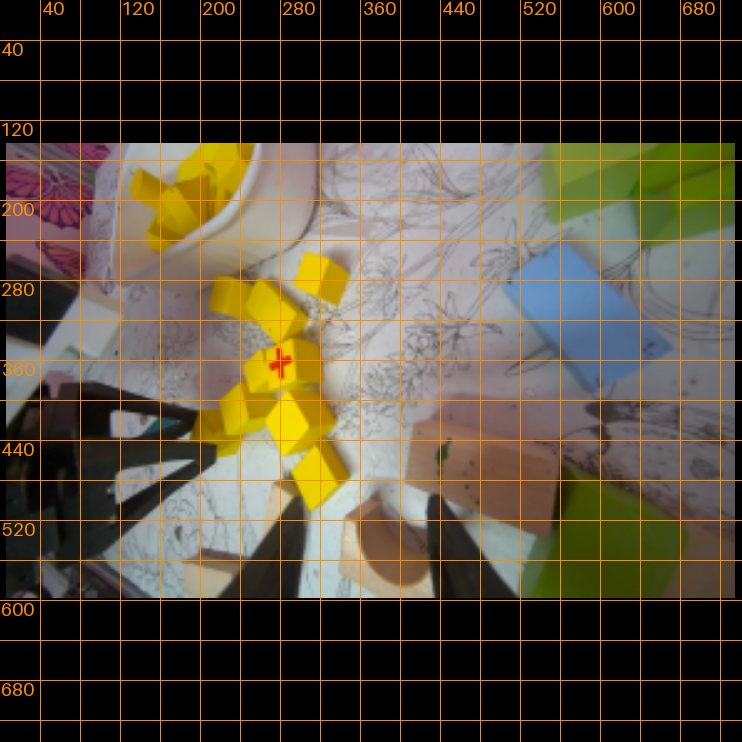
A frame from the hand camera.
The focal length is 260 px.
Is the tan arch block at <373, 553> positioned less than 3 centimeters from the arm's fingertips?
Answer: no
